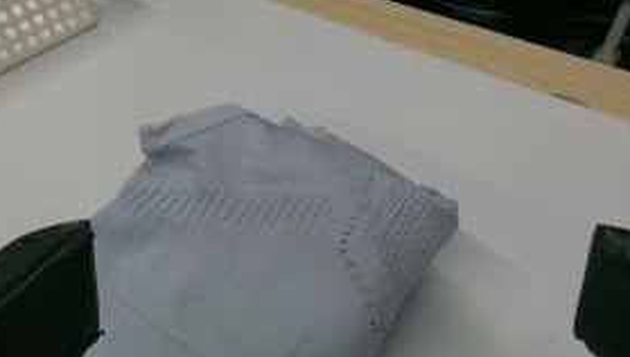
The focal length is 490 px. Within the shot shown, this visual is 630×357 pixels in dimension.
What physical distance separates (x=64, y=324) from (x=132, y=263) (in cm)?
16.4

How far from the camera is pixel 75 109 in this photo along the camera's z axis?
0.38 meters

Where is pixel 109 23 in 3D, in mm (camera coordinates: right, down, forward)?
(-201, -151, 473)

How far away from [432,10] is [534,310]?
5.070ft

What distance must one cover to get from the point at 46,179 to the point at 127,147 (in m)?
0.06

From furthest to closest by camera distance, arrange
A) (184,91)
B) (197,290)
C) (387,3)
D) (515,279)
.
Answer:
(387,3)
(184,91)
(515,279)
(197,290)

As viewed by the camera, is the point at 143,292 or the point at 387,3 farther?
the point at 387,3

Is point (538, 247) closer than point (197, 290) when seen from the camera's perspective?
No

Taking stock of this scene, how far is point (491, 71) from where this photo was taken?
1.279 ft

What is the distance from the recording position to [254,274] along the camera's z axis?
0.703 feet

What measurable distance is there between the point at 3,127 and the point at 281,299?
30.0 centimetres

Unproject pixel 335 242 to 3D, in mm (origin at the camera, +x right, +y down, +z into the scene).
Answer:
(8, 27, 208)

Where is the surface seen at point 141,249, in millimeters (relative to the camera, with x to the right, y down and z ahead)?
(-85, 35, 232)

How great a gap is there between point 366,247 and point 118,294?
4.60 inches

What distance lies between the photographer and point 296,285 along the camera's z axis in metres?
0.20

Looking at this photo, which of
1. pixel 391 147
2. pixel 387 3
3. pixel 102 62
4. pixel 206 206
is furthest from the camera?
pixel 387 3

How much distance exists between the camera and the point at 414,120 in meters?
0.35

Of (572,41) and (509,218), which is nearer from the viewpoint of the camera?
(509,218)

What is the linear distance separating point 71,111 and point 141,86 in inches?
2.29

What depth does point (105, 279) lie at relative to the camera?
22.7cm

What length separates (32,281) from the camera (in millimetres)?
65

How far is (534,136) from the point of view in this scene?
33.2 cm

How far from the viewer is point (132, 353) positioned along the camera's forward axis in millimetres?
199
